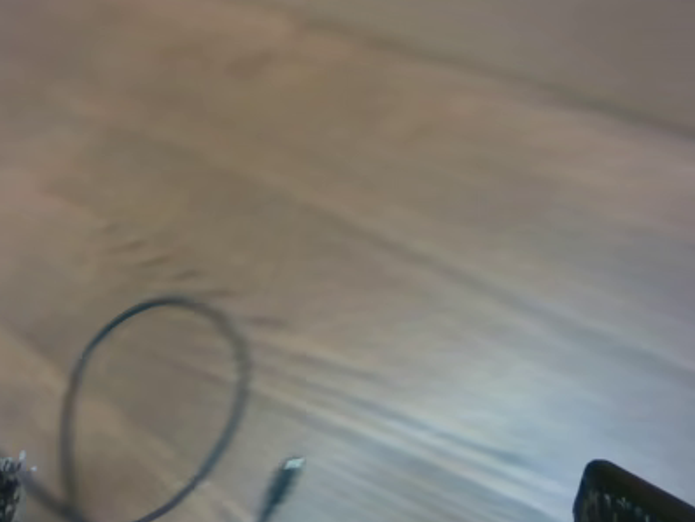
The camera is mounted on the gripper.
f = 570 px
- So which is further, the spot at 611,212 or the spot at 307,111? Answer in a sentence.
- The spot at 307,111 is further away.
- Judging from the image, how far is the spot at 307,111 from the spot at 624,395 (metres)? Tell me briefly.
- Looks like 0.317 m.
- Give me the range from the camera to the spot at 582,407. Use metres. Tell me briefly.
- Maybe 0.355 m.
- Let me check the distance from the spot at 466,426 to the spot at 611,212. Use metres. Tell me briefly.
- Best guess: 0.178 m.
